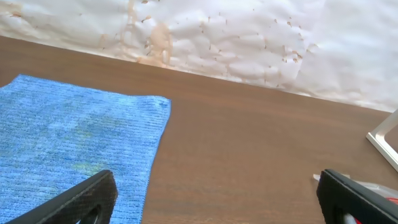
end effector tip to the cloth at (68, 150) distance (cm) ... 28.5
